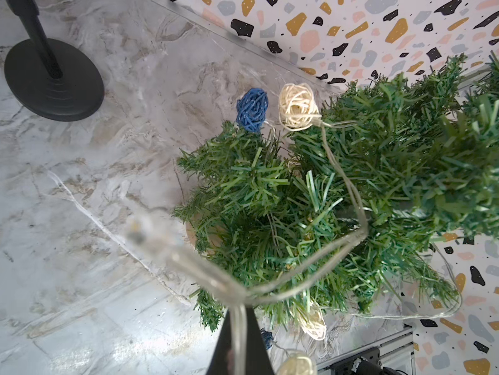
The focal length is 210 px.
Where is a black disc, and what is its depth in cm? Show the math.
Position in the image: (66, 98)
Edge pixels: (41, 116), (66, 43)
Size in the image = √((66 − 41)² + (116 − 43)²) = 77 px
True size ≈ 11.5 cm
Depth = focal length × true size ÷ size in the image = 210 × 11.5 ÷ 77 = 31.4 cm
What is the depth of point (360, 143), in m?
0.149
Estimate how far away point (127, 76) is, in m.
0.372
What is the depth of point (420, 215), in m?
0.119
